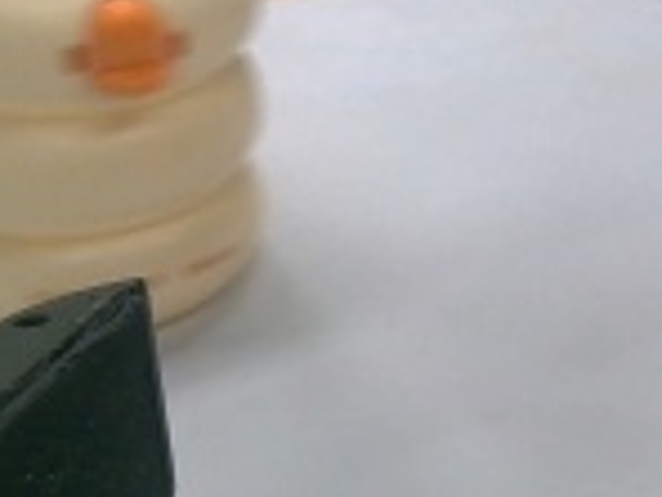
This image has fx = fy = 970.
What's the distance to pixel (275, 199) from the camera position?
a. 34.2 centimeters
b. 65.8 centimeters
a.
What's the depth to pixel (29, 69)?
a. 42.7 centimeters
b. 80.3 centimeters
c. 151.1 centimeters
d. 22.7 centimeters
d.
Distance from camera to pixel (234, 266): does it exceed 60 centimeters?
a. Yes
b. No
b.
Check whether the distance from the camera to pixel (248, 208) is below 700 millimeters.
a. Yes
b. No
a.
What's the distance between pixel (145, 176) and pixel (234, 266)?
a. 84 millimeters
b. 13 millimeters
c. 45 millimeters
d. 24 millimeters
c.
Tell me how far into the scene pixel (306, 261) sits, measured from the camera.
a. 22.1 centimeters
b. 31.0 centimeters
b.
